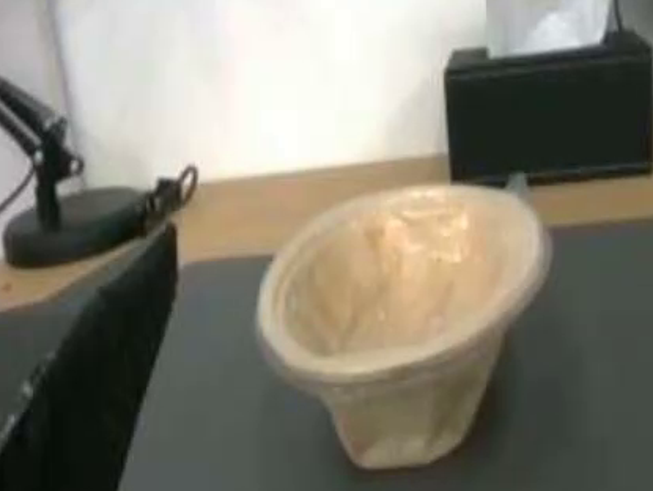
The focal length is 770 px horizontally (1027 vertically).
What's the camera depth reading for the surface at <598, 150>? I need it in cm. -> Approx. 71.2 centimetres
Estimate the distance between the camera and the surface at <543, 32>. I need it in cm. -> Approx. 75.0 centimetres
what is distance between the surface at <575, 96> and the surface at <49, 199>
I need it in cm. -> Approx. 53.3 centimetres
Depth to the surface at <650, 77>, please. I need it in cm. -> Approx. 69.1 centimetres
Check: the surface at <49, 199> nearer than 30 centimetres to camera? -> Nope
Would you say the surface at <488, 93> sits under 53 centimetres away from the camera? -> Nope
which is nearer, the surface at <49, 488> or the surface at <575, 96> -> The surface at <49, 488>
